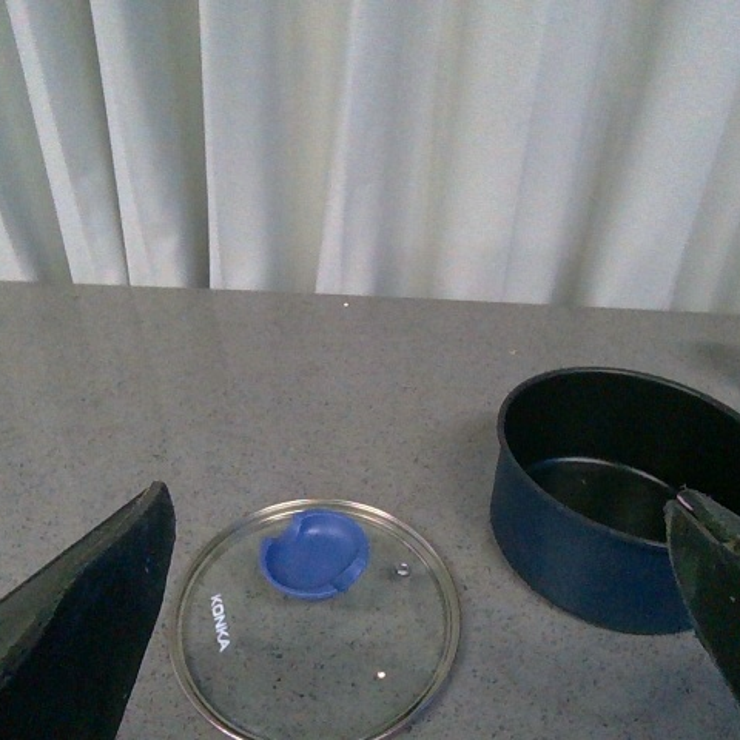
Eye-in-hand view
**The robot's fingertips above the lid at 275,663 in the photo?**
Yes.

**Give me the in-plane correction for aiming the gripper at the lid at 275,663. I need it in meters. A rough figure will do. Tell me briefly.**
About 0.05 m to the left and 0.23 m down.

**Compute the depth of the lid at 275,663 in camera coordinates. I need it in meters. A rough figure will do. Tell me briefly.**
It's roughly 0.33 m from the lens.

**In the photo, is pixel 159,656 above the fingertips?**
No.

